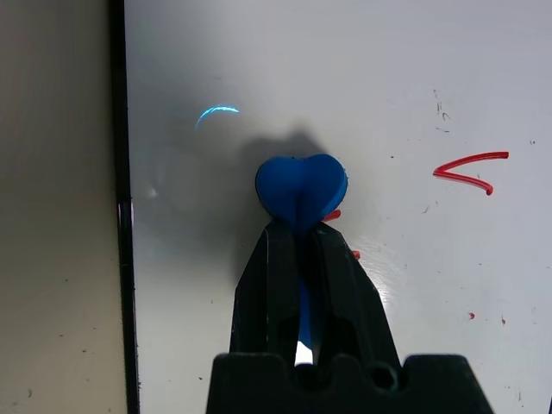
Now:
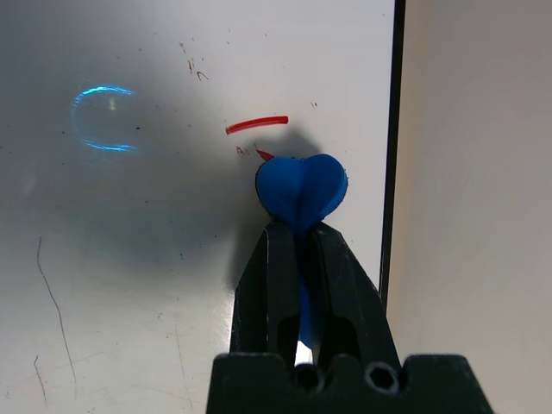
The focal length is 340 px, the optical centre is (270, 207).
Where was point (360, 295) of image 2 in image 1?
on the gripper
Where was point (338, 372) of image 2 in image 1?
on the gripper
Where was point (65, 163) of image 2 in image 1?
hidden
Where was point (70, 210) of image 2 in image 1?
hidden
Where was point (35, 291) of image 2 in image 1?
hidden
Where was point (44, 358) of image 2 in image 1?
hidden
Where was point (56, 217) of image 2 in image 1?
hidden
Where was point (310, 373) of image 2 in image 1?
on the gripper
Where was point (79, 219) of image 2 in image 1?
hidden
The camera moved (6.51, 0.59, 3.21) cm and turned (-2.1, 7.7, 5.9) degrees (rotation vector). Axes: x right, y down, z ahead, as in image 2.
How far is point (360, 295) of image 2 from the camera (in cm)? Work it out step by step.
Same point in image 1: it moves with the camera, so can't triangulate
Depth ≈ 8.5 cm
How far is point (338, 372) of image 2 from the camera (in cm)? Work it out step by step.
Same point in image 1: it moves with the camera, so can't triangulate
Depth ≈ 6.1 cm
